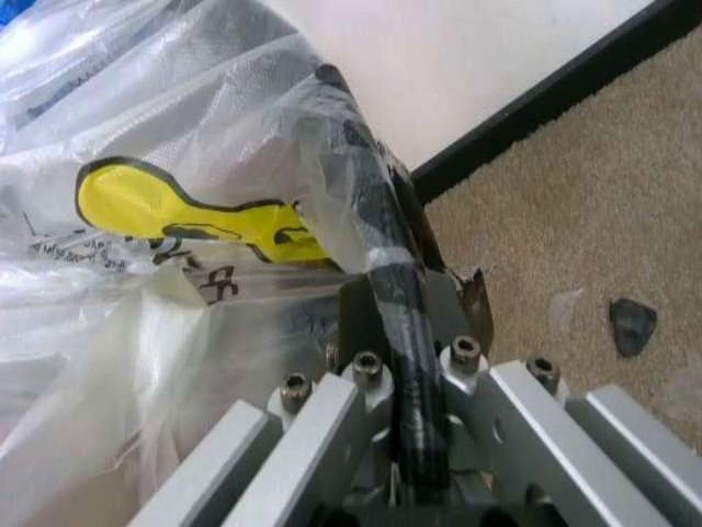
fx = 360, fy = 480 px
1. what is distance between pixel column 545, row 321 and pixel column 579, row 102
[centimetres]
22 cm
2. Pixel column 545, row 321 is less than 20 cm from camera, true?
no
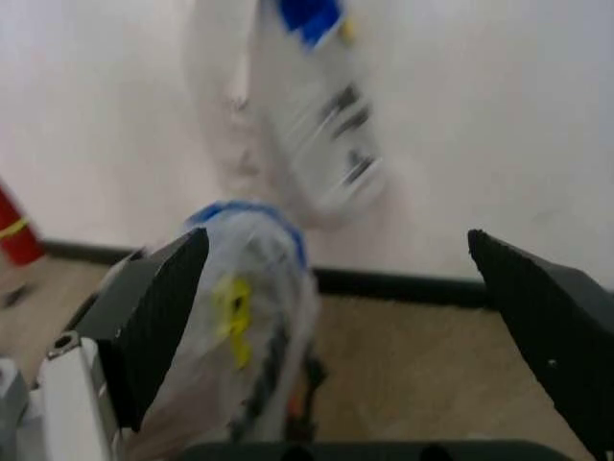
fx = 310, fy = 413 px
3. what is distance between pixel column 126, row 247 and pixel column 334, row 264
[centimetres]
51 cm
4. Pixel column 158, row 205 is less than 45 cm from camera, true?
no
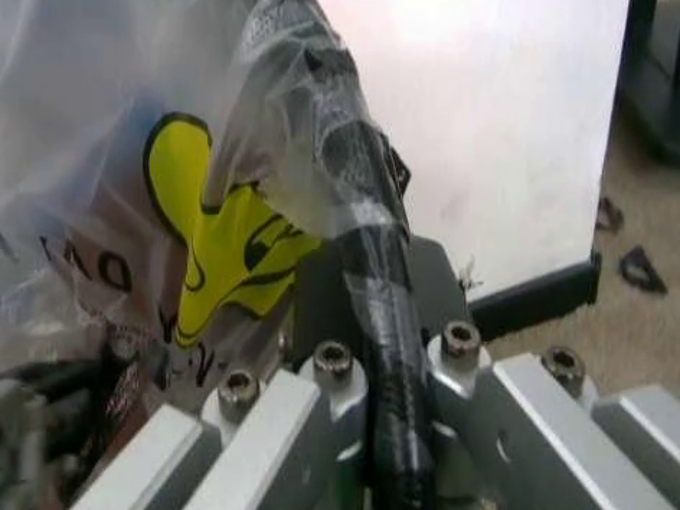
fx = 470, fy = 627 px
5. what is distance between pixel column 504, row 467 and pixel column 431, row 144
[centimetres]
40 cm
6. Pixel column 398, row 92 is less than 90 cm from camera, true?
yes
